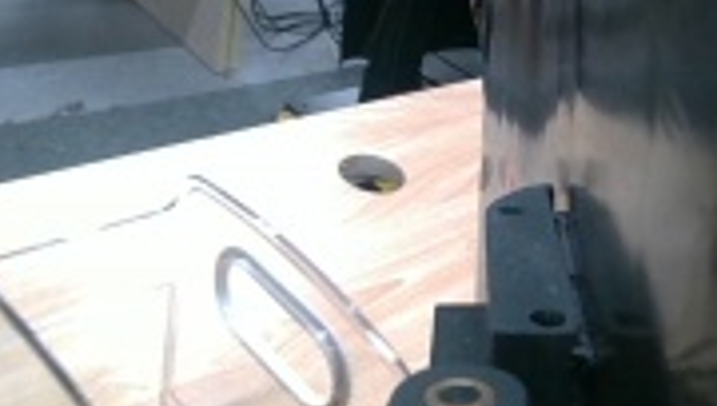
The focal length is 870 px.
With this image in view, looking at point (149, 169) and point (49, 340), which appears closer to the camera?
point (49, 340)

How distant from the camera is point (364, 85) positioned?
1.899 meters

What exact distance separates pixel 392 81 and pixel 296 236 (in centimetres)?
131.5

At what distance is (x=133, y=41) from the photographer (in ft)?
6.672

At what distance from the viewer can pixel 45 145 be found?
164.3 cm

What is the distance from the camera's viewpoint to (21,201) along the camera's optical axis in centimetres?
54.9

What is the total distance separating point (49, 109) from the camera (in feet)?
5.708

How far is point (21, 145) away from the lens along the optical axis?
1630mm

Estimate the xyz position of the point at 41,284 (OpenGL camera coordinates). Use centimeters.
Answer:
(-11.7, -3.1, -34.5)

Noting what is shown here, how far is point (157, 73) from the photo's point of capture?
1933 mm

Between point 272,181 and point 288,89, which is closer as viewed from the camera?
point 272,181

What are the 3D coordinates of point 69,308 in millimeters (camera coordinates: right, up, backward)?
(-112, -42, -361)

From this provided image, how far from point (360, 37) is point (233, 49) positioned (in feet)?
1.015

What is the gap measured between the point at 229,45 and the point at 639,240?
1.934 metres

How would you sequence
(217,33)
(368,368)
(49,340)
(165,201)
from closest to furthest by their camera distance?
1. (368,368)
2. (49,340)
3. (165,201)
4. (217,33)

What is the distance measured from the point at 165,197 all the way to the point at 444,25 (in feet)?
4.510

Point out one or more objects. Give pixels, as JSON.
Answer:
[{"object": "clear rack", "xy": [41, 392]}]

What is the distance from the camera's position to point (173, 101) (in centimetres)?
185.7
